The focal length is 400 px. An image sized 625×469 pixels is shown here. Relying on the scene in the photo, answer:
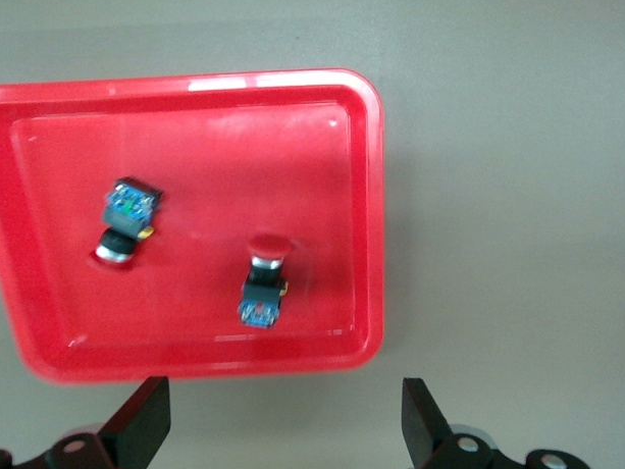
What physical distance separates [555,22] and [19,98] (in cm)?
42.0

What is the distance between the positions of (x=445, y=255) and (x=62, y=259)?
13.95 inches

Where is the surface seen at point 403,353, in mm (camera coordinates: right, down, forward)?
(91, 120, 396)

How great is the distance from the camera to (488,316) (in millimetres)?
387

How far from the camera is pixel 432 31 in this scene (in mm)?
315

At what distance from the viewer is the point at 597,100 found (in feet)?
1.096

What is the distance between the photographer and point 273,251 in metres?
0.349

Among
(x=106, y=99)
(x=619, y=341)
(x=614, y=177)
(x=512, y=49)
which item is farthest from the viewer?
(x=619, y=341)

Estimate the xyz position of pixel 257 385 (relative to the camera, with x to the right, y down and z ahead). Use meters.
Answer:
(-0.056, 0.155, 0.401)

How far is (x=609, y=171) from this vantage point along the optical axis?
351 millimetres

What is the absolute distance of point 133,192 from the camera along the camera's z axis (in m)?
0.320

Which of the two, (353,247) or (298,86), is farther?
(353,247)

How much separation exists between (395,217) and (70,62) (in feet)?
0.978

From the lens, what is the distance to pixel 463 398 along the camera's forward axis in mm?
412

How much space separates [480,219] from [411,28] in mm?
175

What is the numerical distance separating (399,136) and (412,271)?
0.126 metres

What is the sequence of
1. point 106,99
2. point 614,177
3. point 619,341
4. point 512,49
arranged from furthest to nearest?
point 619,341 > point 614,177 > point 512,49 > point 106,99

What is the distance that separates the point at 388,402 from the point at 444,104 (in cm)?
29.7

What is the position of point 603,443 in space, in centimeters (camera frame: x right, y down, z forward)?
(32.1, 23.0, 43.2)

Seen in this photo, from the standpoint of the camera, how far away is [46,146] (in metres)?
0.332

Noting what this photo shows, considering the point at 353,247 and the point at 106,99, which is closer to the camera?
the point at 106,99

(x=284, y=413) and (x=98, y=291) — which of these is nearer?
(x=98, y=291)

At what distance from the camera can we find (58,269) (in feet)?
1.194
